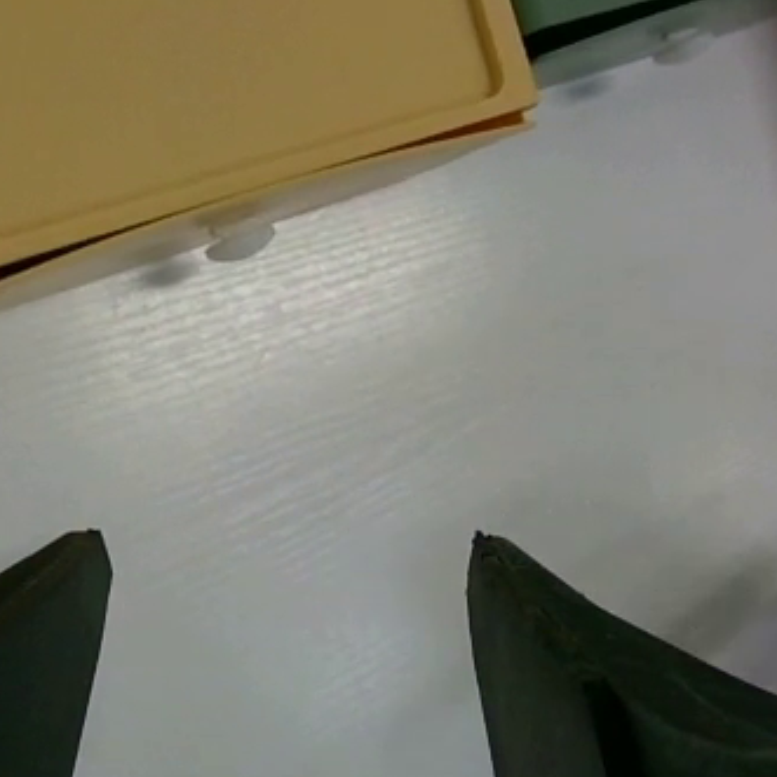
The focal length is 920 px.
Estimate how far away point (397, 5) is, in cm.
25.3
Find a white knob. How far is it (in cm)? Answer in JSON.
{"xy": [235, 242], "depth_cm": 26.5}
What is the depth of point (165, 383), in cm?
30.2
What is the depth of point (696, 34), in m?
0.334
